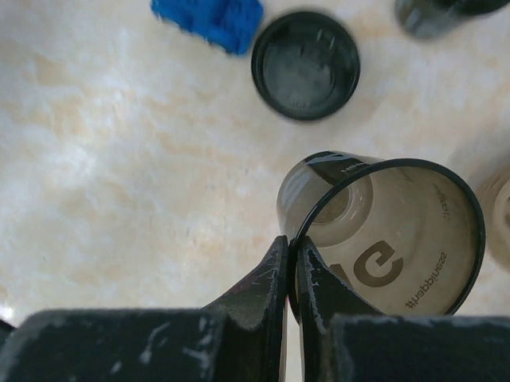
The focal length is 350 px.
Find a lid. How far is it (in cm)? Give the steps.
Position in the image: (304, 56)
Endpoints: (267, 27), (343, 103)
Span in the image = √((343 - 267)² + (103 - 27)²) = 107 px
Actual span ≈ 9.1 cm
Depth = focal length · actual span / span in the image = 350 · 9.1 / 107 = 29.8 cm
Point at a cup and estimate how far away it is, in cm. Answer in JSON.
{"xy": [386, 214], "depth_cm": 18.1}
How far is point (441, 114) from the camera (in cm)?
35.9
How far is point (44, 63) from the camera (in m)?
0.330
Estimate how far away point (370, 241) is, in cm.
18.3
